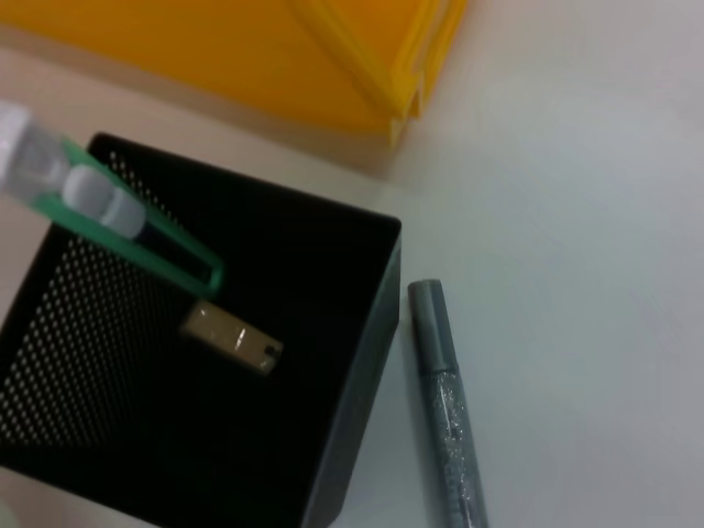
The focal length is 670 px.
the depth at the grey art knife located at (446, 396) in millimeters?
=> 224
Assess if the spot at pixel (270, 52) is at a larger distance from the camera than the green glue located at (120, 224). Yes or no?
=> yes
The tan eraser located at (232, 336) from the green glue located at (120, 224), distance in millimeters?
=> 63
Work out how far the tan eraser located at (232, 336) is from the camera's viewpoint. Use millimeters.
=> 217
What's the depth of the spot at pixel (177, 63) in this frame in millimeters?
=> 255
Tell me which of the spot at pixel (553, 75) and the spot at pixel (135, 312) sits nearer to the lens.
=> spot at pixel (135, 312)
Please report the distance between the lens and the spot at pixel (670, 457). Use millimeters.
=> 219
